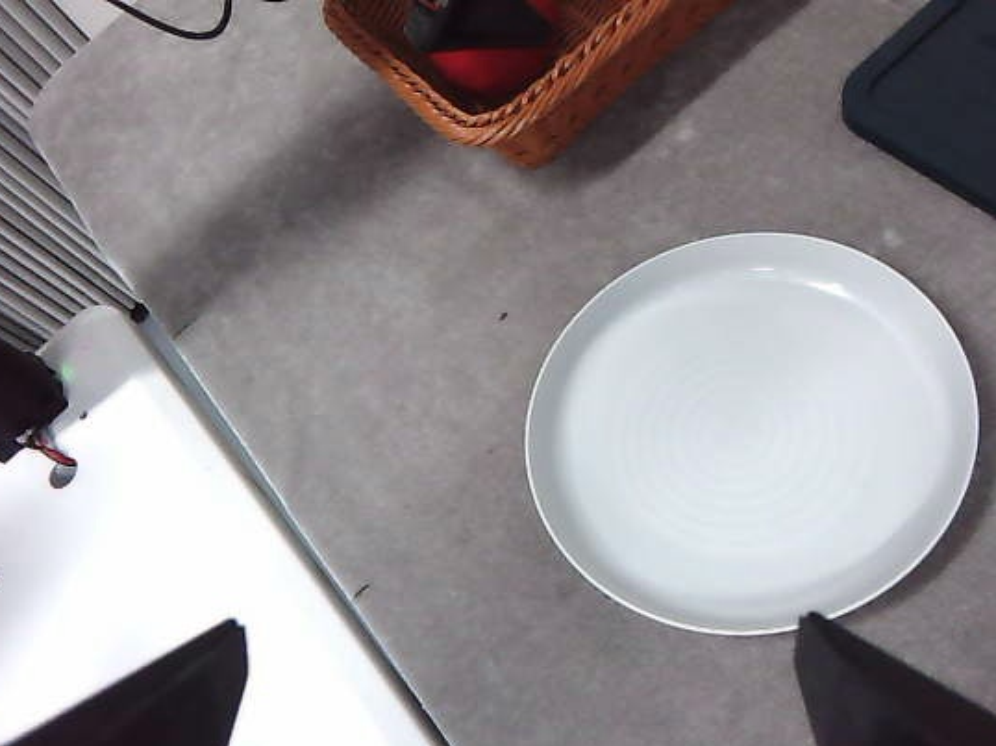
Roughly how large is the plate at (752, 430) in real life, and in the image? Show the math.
Real size ≈ 18.6 cm
Edges: (526, 434), (976, 434)
Size in pixels = 976 - 526 = 450 px
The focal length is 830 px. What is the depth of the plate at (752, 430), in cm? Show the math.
Distance = focal length * real size / size in pixels = 830 * 18.6 / 450 = 34.3 cm
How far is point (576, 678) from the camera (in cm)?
35.5
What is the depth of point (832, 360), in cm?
36.6
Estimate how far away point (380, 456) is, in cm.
43.4
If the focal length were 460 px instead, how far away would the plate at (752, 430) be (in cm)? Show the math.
Distance = focal length * real size / size in pixels = 460 * 18.6 / 450 = 19.0 cm
